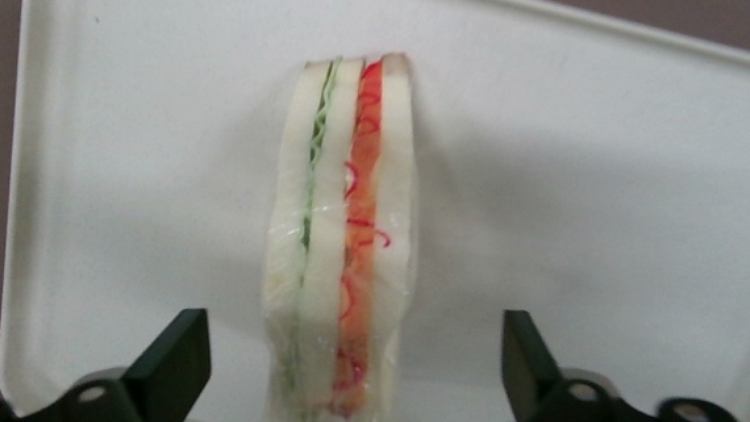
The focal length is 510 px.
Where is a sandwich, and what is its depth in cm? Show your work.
Pixel: (342, 254)
Endpoints: (265, 255), (415, 257)
Apparent size = √((415 − 265)² + (257 − 255)²) = 150 px
Actual size ≈ 5.1 cm
Distance = focal length × actual size / apparent size = 510 × 5.1 / 150 = 17.3 cm
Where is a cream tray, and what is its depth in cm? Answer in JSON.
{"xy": [605, 175], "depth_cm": 23.3}
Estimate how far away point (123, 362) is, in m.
0.26
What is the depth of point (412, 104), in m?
0.23
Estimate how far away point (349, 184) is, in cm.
18.5
